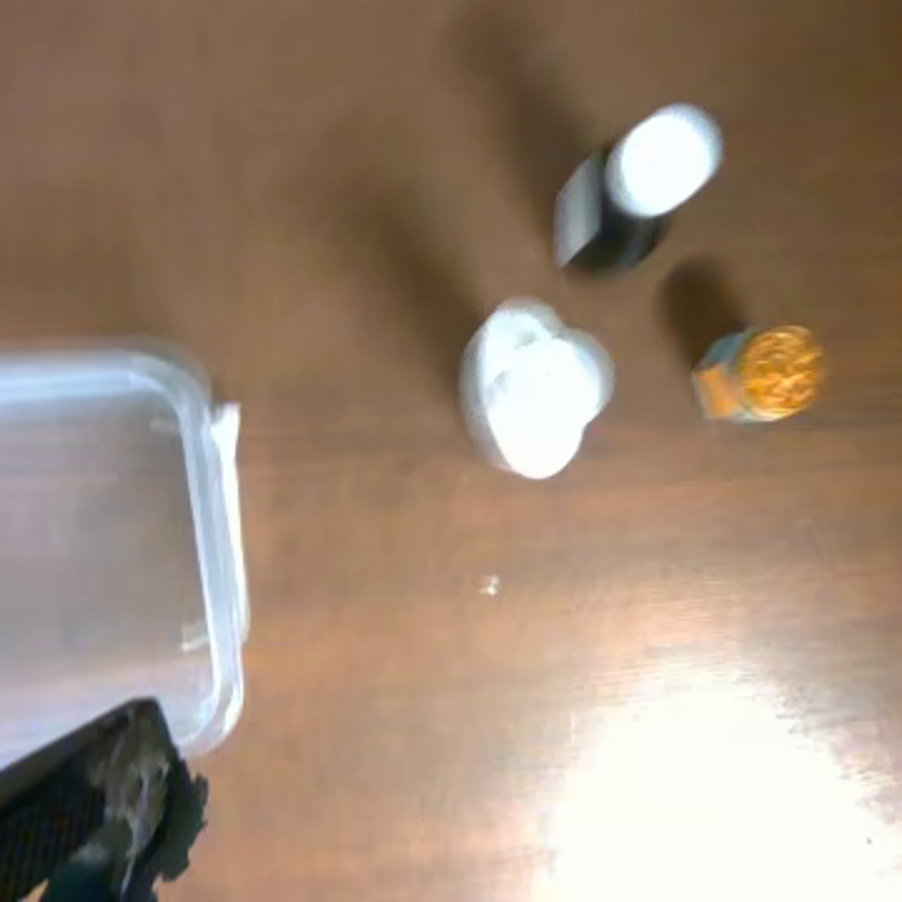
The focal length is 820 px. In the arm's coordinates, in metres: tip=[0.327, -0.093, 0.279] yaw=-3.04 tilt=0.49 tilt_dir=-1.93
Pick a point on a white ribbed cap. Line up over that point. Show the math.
White ribbed cap: pixel (662, 164)
Spot straight below the gripper: (421, 525)
Gap right in the image ≈ 0.075 m
Gap up in the image ≈ 0.135 m
Image right, in the arm's axes = (cos(yaw), sin(yaw)) = (cos(-3.04), sin(-3.04)) = (-0.995, -0.101)
Image up, in the arm's axes = (-sin(yaw), cos(yaw)) = (0.101, -0.995)
Move = gap right · image right + gap up · image up = 0.075 · (-0.995, -0.101) + 0.135 · (0.101, -0.995) = (-0.061, -0.142) m
Goal = tip + move = (0.327, -0.093) + (-0.061, -0.142) = (0.266, -0.235) m
Length of the move = √((-0.061)² + (-0.142)²) = 0.155 m
Lined up already (within 0.02 m)? 0.155 ≥ 0.02, so no
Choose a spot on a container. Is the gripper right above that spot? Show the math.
Container: pixel (6, 537)
Spot straight below the gripper: (421, 525)
Gap right in the image ≈ -0.173 m
Gap up in the image ≈ -0.003 m
Image right, in the arm's axes = (cos(yaw), sin(yaw)) = (cos(-3.04), sin(-3.04)) = (-0.995, -0.101)
Image up, in the arm's axes = (-sin(yaw), cos(yaw)) = (0.101, -0.995)
Move = gap right · image right + gap up · image up = -0.173 · (-0.995, -0.101) + (-0.003) · (0.101, -0.995) = (0.172, 0.020) m
Goal = tip + move = (0.327, -0.093) + (0.172, 0.020) = (0.499, -0.073) m
Length of the move = √(0.172² + 0.020²) = 0.173 m
Lined up (within 0.02 m)? 0.173 ≥ 0.02, so no
